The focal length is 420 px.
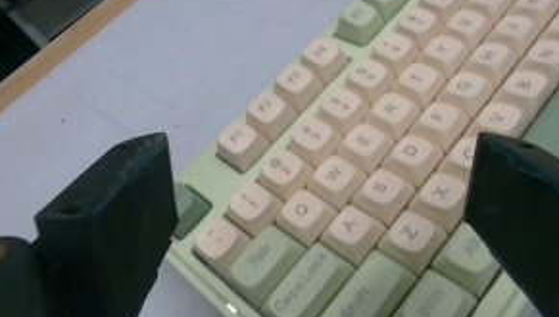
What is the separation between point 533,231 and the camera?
80 mm

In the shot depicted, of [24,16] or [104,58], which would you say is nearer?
[104,58]

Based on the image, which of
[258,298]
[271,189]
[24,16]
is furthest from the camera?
[24,16]

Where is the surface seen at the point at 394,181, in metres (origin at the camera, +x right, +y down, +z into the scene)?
(0.042, 0.008, 0.150)

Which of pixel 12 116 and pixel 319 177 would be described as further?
pixel 12 116

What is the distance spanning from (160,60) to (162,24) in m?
0.050

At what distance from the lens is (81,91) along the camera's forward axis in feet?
1.068

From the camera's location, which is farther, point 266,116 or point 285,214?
point 266,116

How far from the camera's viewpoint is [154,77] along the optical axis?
303mm

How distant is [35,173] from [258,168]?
0.185 metres

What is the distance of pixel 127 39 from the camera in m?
0.350

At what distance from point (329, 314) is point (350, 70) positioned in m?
0.114

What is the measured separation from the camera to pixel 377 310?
12.5 centimetres

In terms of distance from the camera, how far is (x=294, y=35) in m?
0.278

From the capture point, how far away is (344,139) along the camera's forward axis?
0.551 ft

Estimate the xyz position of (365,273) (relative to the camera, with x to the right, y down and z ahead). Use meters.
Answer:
(0.028, 0.038, 0.134)

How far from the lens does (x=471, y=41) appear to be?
0.592 feet

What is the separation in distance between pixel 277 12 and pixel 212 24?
53 millimetres

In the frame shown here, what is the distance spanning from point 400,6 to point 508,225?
15.1 cm

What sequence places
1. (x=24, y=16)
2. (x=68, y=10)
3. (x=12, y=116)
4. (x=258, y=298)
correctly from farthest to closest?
(x=68, y=10), (x=24, y=16), (x=12, y=116), (x=258, y=298)

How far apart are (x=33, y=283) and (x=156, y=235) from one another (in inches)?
1.26

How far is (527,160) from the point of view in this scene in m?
0.083

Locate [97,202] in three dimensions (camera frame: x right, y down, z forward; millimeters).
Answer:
(-32, 8, 74)
